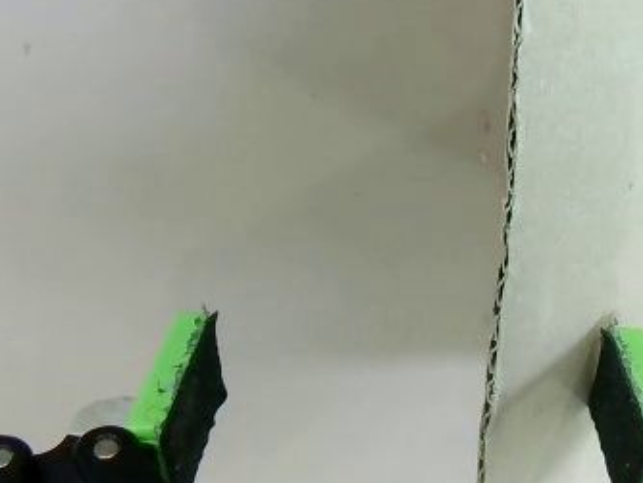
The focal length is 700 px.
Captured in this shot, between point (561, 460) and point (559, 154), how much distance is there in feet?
0.248

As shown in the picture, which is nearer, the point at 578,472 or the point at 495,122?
the point at 578,472

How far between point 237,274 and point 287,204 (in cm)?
3.7

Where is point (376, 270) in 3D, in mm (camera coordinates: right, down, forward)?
(24, 13, 302)

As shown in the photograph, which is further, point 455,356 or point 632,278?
point 455,356

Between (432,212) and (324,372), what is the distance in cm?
8.8

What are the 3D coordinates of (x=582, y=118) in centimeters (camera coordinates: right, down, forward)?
(4.9, -2.2, 12.2)

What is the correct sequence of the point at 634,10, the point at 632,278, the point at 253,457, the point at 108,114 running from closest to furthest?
the point at 634,10, the point at 632,278, the point at 108,114, the point at 253,457

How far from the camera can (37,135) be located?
27.3 cm

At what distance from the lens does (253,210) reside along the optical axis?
0.289m

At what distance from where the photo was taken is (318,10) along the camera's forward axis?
0.867 ft

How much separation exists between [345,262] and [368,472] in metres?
0.114

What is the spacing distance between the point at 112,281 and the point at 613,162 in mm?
225

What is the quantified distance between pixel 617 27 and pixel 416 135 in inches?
6.44

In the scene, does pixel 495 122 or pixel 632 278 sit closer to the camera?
pixel 632 278

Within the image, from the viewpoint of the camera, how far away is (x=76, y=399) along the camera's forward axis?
31.3 centimetres

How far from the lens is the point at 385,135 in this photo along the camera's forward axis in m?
0.282

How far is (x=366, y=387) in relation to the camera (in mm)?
320

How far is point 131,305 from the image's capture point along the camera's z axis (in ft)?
0.983

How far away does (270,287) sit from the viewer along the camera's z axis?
11.85 inches

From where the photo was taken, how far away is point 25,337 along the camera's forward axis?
11.89 inches

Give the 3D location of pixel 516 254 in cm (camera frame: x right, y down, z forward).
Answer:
(3.5, 0.3, 12.4)

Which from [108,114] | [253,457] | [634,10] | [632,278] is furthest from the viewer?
[253,457]
